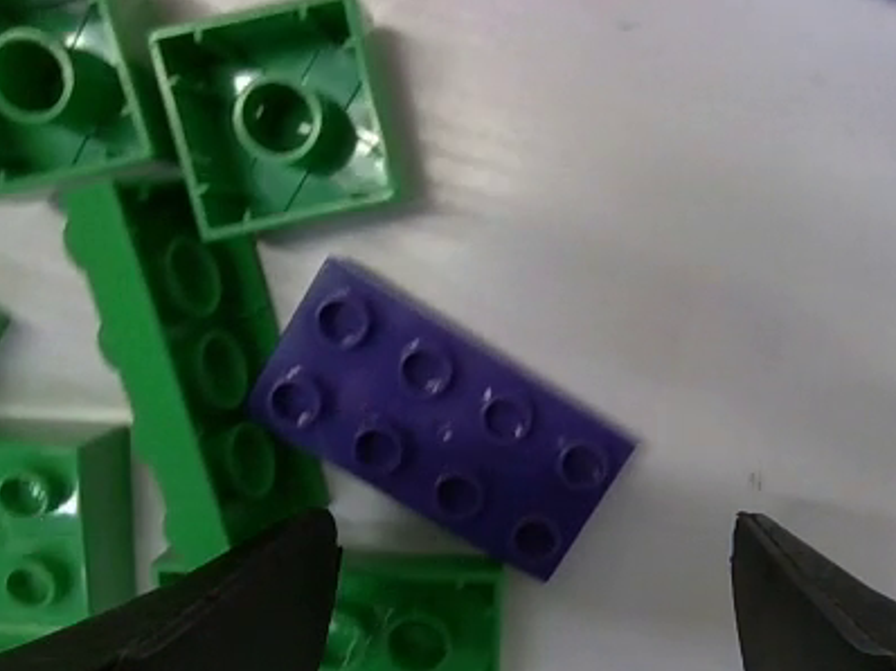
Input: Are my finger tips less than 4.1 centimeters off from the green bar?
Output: No.
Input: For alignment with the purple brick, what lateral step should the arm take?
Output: Close to 1.6 centimeters to the left.
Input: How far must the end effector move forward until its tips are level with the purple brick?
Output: Estimated 1.5 centimeters.
